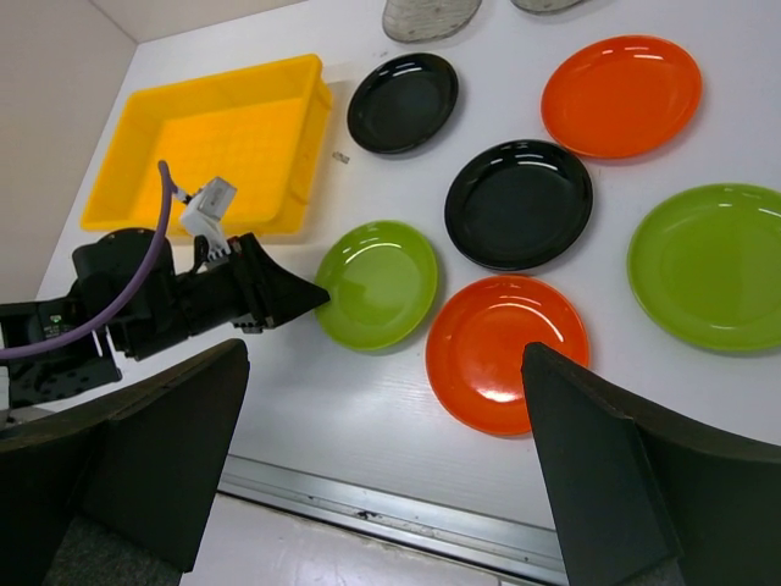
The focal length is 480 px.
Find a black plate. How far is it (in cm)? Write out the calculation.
Position in the image: (519, 204)
Endpoints: (446, 205), (591, 205)
Size in pixels = 591 - 446 = 145 px
Actual size ≈ 14.8 cm
Depth = focal length * actual size / size in pixels = 480 * 14.8 / 145 = 49.0 cm
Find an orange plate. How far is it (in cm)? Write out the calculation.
Position in the image: (483, 329)
Endpoints: (449, 411), (555, 291)
Size in pixels = sqrt((555 - 449)^2 + (411 - 291)^2) = 160 px
Actual size ≈ 15.0 cm
Depth = focal length * actual size / size in pixels = 480 * 15.0 / 160 = 45.0 cm
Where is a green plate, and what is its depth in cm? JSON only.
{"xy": [703, 263], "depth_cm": 41.6}
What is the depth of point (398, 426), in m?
0.478
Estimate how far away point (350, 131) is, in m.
0.613
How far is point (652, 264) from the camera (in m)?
0.431
